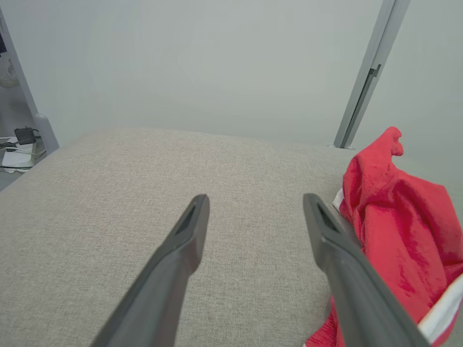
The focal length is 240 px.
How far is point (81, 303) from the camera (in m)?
0.20
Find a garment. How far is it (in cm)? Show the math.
Location: (427, 258)
Endpoints: (355, 156), (461, 298)
Apparent span = sqrt((461 - 355)**2 + (298 - 156)**2) = 177 px
Actual span ~ 17.5 cm
Depth = focal length * actual span / apparent span = 240 * 17.5 / 177 = 23.7 cm
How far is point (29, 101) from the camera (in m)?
0.70
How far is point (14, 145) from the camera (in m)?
0.97
